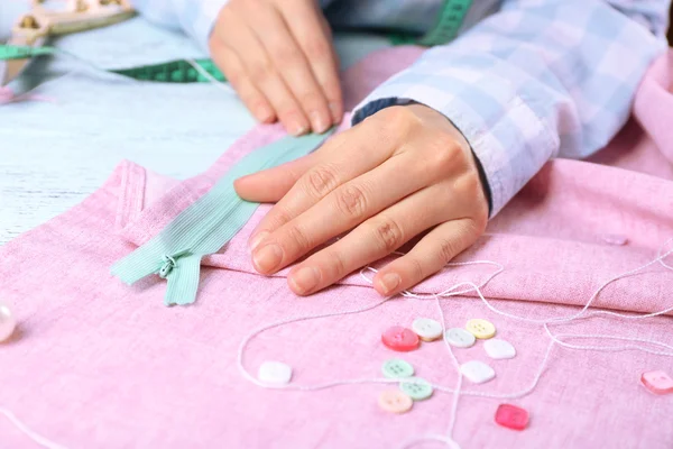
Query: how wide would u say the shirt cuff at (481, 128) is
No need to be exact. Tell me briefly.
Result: Just about 10 centimeters.
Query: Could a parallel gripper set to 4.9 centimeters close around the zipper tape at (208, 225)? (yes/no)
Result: Yes.
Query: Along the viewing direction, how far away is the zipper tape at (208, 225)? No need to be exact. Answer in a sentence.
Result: It's 53 centimeters away.
